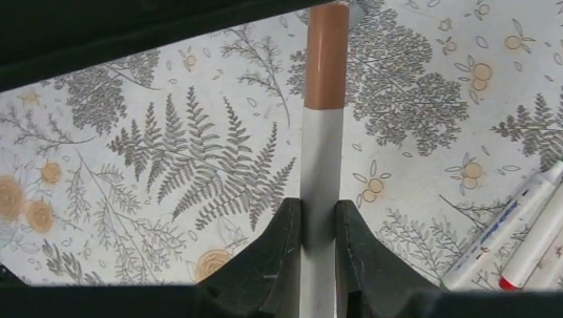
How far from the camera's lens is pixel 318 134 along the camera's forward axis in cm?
13.4

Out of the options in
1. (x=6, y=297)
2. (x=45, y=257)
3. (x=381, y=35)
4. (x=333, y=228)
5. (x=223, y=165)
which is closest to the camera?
(x=6, y=297)

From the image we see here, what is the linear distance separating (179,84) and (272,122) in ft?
0.265

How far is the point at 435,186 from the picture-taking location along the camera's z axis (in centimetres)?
27.6

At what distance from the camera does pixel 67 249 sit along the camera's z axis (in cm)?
39.2

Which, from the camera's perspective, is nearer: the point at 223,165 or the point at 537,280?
the point at 537,280

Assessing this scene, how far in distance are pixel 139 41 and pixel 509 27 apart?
0.805 ft

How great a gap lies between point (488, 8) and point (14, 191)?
40.3 cm

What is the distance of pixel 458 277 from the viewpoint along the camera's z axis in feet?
0.861

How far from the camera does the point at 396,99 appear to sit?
283mm

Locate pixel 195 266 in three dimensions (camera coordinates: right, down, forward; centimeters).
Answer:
(-6.3, 7.9, 34.5)

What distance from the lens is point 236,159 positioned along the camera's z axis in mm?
328

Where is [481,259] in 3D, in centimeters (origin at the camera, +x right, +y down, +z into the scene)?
(11.7, 5.9, 25.7)

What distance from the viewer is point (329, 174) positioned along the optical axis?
137 mm

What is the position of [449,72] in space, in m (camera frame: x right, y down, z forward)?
(0.103, -0.053, 0.270)

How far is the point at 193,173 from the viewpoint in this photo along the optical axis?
342 millimetres

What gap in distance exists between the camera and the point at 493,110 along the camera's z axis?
0.858 feet

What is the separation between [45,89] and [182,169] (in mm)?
147

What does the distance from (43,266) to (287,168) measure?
23.8 centimetres

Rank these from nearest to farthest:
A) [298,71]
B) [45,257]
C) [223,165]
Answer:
1. [298,71]
2. [223,165]
3. [45,257]

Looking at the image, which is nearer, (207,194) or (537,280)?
(537,280)

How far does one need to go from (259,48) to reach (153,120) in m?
0.101
